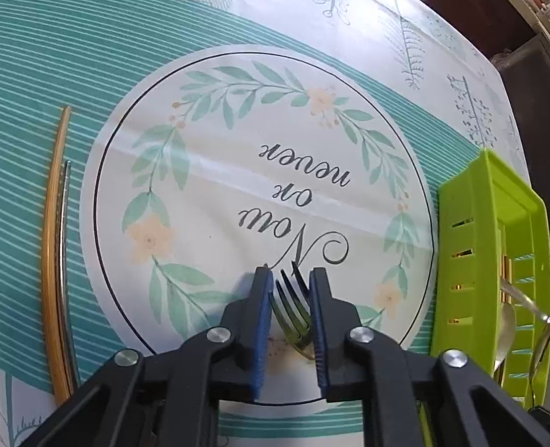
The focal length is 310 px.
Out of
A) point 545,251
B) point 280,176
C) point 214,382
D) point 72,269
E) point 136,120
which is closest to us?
point 214,382

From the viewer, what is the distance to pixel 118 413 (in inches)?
2.02

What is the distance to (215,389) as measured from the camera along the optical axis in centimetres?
6.9

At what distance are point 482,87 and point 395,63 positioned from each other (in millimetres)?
184

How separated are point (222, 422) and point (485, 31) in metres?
0.99

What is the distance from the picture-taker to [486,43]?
2.038 feet

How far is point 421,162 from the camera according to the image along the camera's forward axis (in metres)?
0.20

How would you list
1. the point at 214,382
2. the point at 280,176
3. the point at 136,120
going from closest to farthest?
the point at 214,382, the point at 136,120, the point at 280,176

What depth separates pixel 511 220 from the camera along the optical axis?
216 mm

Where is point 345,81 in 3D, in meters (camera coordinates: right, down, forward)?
(0.047, -0.096, 0.187)

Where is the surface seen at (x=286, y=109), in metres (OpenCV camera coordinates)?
(0.006, -0.063, 0.161)

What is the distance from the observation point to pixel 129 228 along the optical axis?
0.12 meters

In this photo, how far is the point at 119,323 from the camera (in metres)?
0.11

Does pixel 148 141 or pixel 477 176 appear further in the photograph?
pixel 477 176

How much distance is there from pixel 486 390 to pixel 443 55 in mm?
348

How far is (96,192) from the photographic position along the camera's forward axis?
4.50 inches

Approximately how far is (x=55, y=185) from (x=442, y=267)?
0.701ft

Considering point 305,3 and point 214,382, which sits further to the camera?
point 305,3

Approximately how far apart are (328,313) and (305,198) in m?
0.07

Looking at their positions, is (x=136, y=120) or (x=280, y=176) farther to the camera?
(x=280, y=176)

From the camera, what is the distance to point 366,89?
0.19 metres

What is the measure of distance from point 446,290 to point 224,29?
0.21m

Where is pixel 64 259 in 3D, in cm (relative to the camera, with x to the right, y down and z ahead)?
(-8.5, 1.6, 10.2)
